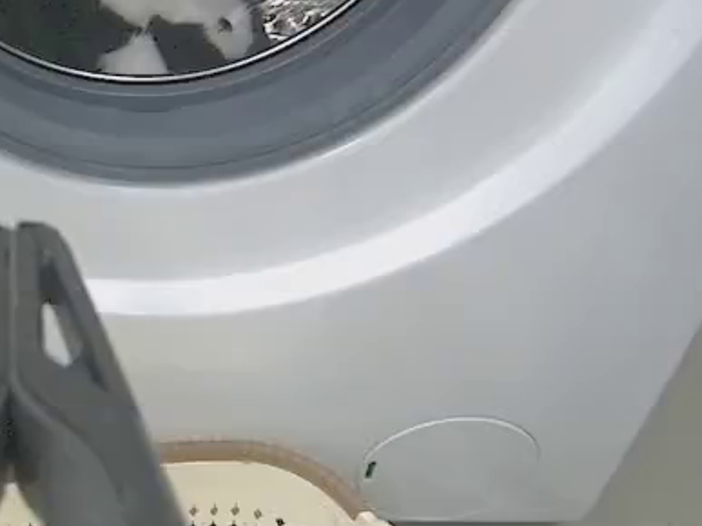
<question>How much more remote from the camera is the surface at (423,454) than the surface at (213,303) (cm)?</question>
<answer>approx. 12.2cm</answer>
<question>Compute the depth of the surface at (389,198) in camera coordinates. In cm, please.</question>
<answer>approx. 50.3cm</answer>
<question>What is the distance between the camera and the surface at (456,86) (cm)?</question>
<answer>approx. 46.9cm</answer>
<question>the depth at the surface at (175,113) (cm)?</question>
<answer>approx. 46.3cm</answer>
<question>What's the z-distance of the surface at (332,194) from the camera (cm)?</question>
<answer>approx. 49.5cm</answer>
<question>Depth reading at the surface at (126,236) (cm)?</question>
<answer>approx. 48.2cm</answer>
